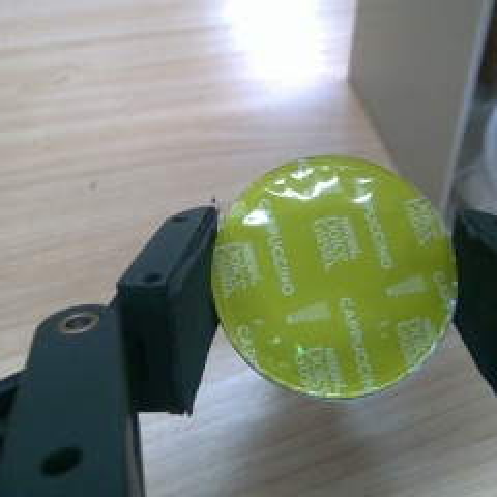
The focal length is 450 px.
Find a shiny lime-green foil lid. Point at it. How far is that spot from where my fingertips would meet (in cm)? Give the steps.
Where the fingertips would meet: at (346, 256), depth ≈ 11.2 cm
Shiny lime-green foil lid: at (334, 280), depth ≈ 8.5 cm
Ahead = object depth - fingertip depth = 8.5 - 11.2 = -2.7 cm
Right of the fingertips ≈ -0.5 cm
Down from the fingertips ≈ 0.4 cm
Straight-line distance = √(ahead² + right² + down²) = √((-2.7)² + (-0.5)² + 0.4²) = 2.8 cm
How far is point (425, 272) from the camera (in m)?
0.09
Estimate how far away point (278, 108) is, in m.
0.25
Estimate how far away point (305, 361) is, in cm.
8.2
